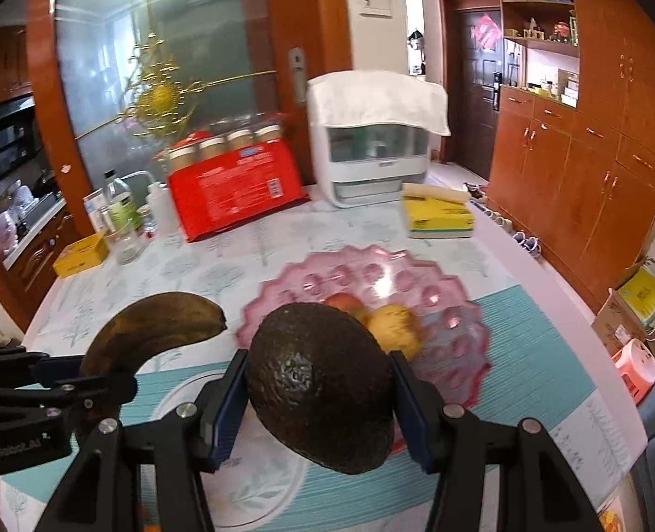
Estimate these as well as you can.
| depth to the surface at (x=184, y=357) | 34.3 cm |
| the surface at (x=355, y=520) distance to camera | 18.3 cm |
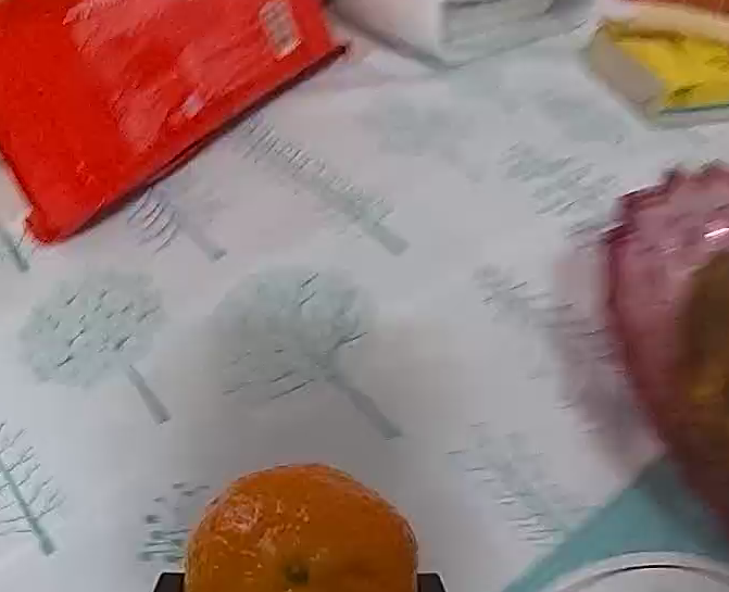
| depth to the surface at (x=150, y=501) | 28.5 cm |
| the surface at (x=41, y=150) distance to camera | 35.8 cm |
